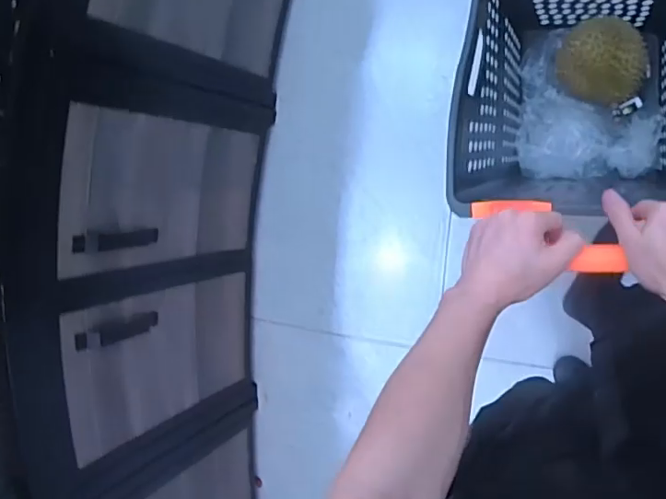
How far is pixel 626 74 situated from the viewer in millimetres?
918

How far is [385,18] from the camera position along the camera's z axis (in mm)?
1360

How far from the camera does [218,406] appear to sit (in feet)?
4.477

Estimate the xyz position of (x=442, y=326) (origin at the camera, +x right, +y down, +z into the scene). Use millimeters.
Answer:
(84, 60, 431)

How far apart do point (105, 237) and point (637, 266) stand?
961mm

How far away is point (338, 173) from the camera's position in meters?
1.441

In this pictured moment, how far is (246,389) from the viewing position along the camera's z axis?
1512 mm

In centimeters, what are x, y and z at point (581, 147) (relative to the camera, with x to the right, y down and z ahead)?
(50.8, -21.9, 109.0)

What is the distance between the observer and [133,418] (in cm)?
110.8

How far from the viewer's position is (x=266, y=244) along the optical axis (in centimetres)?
152.0

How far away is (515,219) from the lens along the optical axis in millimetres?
465

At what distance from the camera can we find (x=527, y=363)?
1187 millimetres

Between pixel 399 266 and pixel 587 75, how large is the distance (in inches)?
25.68

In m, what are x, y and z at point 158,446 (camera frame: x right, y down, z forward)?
(-0.430, 0.420, 1.204)

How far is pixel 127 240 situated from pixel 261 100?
513 millimetres
